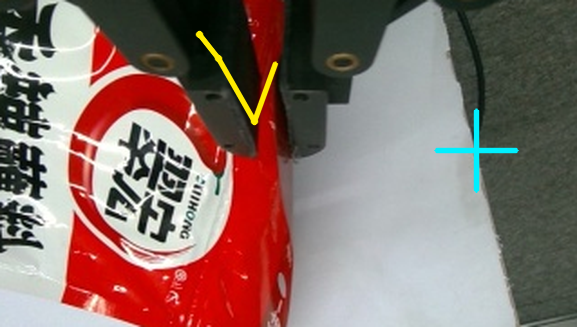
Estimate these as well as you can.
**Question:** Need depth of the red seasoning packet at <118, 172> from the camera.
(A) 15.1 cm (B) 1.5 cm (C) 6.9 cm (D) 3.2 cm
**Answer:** (A)

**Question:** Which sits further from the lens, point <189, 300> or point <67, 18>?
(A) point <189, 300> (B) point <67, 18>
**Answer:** (A)

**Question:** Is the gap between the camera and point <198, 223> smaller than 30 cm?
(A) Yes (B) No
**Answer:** (A)

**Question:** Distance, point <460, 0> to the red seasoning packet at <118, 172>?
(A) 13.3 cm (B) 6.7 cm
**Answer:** (A)

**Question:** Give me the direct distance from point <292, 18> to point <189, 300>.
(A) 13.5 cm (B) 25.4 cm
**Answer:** (A)

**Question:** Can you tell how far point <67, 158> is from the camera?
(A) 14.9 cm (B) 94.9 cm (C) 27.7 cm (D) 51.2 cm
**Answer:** (A)

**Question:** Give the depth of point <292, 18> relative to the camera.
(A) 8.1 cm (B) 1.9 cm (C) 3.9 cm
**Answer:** (A)

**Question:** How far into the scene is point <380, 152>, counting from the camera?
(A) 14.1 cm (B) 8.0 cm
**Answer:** (A)

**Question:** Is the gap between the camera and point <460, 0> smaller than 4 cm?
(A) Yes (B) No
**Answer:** (B)

